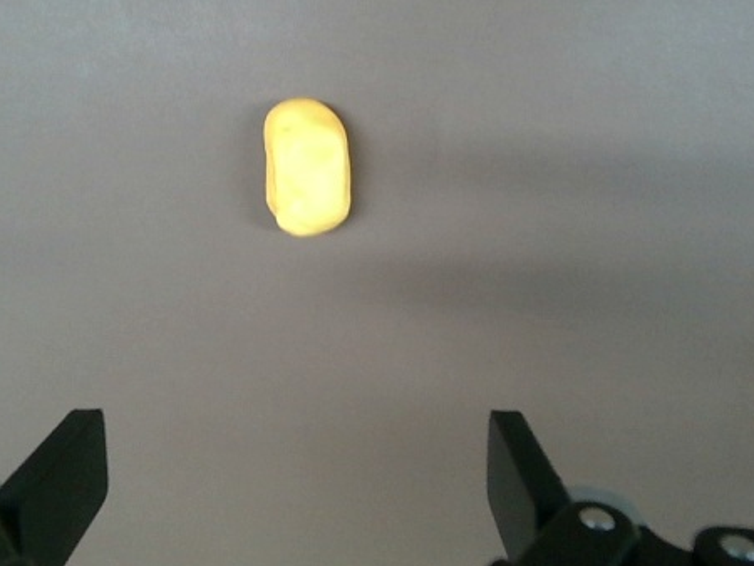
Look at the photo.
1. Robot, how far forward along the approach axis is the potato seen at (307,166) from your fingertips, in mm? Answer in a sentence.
Ignoring sideways offset, the potato seen at (307,166) is ahead of the fingertips along the approach axis by 237 millimetres.
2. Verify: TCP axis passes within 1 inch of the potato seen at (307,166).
no
